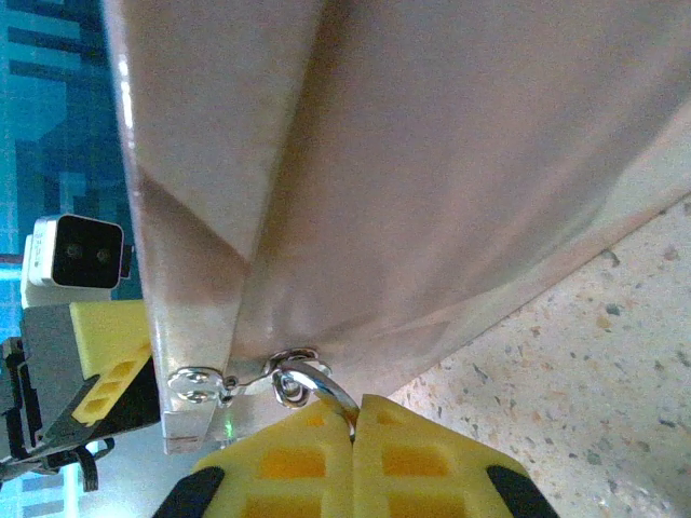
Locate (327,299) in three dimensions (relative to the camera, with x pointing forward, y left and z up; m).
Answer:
(0.077, 0.004, -0.007)

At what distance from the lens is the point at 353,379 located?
5.30 inches

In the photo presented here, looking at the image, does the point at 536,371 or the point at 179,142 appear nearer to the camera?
the point at 179,142

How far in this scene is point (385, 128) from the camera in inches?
1.79

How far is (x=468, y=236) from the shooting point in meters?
0.069

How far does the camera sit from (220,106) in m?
0.039

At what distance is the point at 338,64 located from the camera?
38mm

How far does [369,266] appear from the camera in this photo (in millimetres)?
70

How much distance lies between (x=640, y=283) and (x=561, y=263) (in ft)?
0.047

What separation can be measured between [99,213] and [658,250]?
0.721m

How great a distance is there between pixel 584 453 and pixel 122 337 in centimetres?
17.5

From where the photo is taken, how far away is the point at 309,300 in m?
0.076

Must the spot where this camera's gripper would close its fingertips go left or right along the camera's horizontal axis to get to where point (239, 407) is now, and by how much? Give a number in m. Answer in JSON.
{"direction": "left", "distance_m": 0.034}

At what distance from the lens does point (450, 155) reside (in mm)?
51

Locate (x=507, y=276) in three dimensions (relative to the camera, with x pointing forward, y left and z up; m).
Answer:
(0.088, -0.034, -0.003)

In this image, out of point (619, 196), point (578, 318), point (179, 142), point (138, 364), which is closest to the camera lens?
point (179, 142)

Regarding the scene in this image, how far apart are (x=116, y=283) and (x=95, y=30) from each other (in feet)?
1.830

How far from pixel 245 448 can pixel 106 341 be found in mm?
139

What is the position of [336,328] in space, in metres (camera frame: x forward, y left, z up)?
(0.092, 0.002, -0.014)

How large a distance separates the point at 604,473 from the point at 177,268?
91 mm

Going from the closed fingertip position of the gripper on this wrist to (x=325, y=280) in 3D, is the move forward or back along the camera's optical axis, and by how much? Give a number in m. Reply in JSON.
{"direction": "back", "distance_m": 0.022}

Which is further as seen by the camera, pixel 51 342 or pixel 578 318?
pixel 51 342

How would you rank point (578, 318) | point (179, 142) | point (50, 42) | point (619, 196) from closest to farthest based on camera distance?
point (179, 142), point (619, 196), point (578, 318), point (50, 42)

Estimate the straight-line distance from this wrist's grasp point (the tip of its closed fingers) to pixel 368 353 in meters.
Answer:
0.023

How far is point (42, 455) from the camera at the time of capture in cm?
18.8

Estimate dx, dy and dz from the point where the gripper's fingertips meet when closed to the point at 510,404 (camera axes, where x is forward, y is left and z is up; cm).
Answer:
(1.7, -4.1, -0.2)

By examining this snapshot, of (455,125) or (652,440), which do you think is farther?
(652,440)
